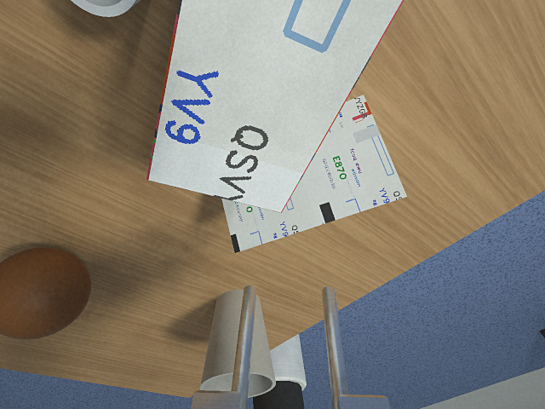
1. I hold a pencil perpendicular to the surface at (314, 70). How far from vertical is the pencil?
~0°
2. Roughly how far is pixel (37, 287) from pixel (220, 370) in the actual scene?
~14.6 centimeters
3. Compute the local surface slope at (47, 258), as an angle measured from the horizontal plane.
~76°
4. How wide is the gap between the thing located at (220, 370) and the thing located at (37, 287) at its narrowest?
~10.8 centimeters
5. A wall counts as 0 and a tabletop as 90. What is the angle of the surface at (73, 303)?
~25°
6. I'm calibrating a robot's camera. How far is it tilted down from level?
~48°
